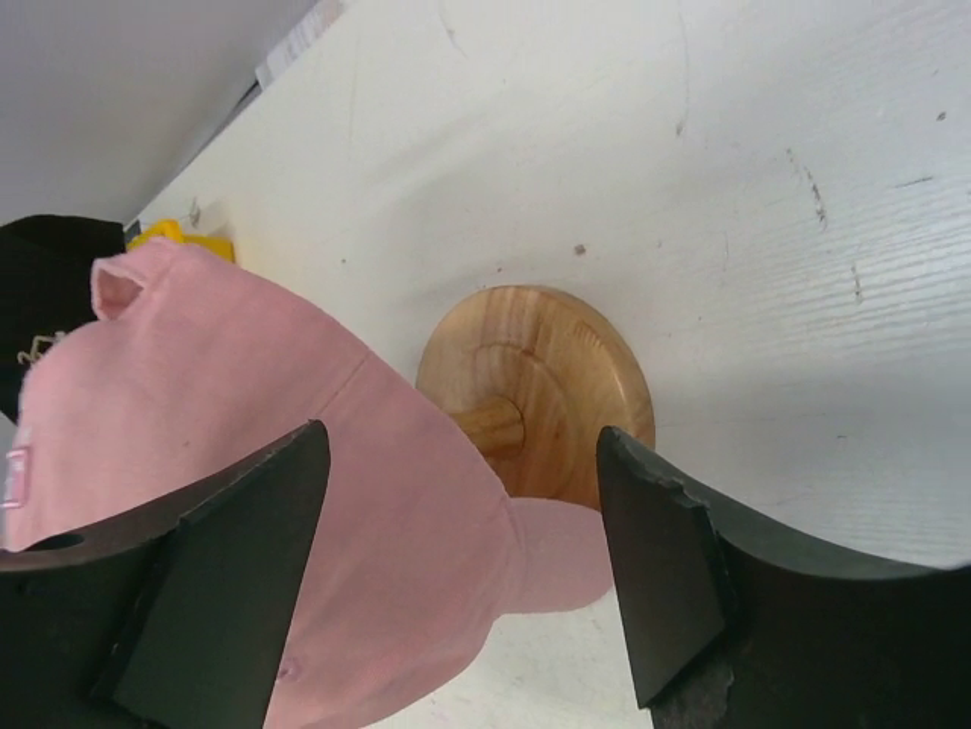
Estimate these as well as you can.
(1) To make more packing room between the gripper and the pink hat @ 201,363, which direction should the pink hat @ 201,363 be pushed, as seen from the camera, right or left?
Solution: Left
(2) Cutting the print down the middle and keeping only the right piece, would you still have most of the pink hat @ 201,363?
Solution: No
